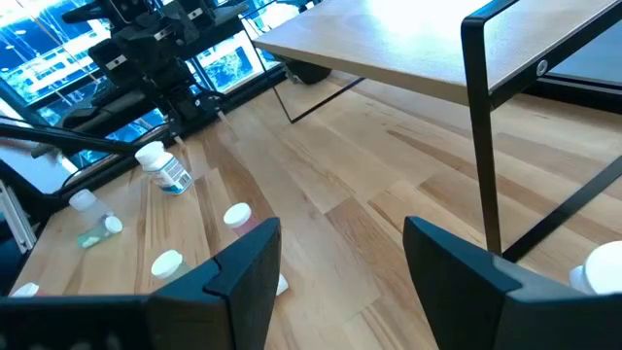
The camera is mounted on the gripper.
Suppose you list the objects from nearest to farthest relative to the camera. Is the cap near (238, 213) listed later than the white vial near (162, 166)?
no
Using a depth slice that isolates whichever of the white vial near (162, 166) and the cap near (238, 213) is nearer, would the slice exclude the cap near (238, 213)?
no
